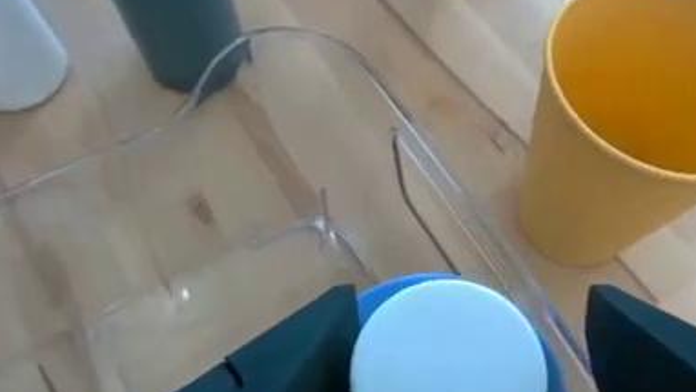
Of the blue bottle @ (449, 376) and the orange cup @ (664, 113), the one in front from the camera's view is the blue bottle.
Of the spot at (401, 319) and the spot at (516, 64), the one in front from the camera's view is the spot at (401, 319).
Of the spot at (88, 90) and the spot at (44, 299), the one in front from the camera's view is the spot at (44, 299).
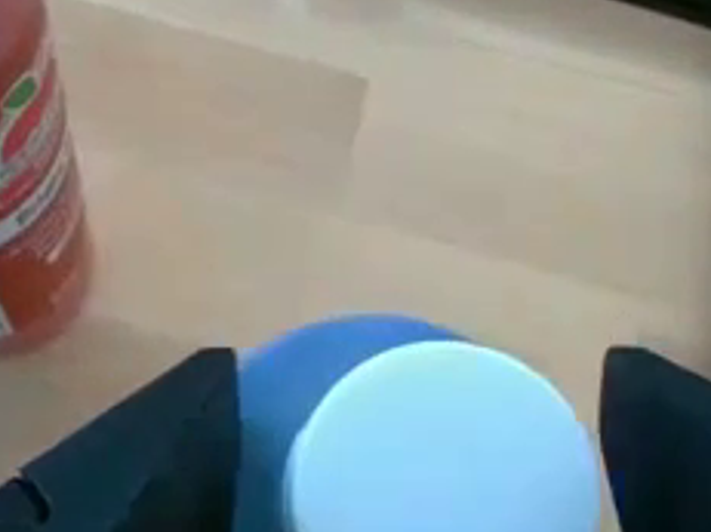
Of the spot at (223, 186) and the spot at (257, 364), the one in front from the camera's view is the spot at (257, 364).
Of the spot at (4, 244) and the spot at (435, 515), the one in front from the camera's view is the spot at (435, 515).
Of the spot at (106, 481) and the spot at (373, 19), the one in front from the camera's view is the spot at (106, 481).
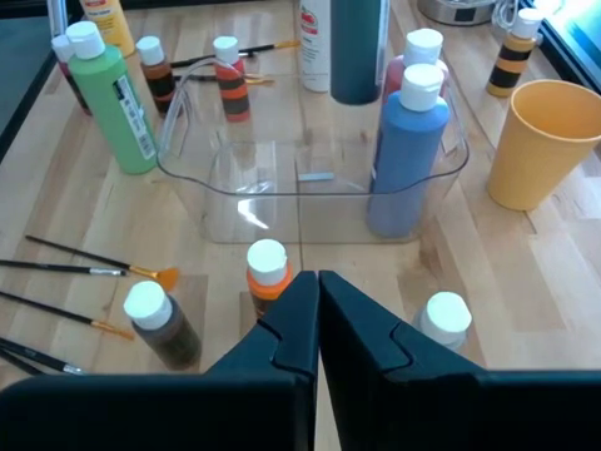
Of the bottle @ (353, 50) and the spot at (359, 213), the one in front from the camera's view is the bottle @ (353, 50).
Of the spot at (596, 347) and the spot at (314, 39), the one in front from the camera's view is the spot at (596, 347).
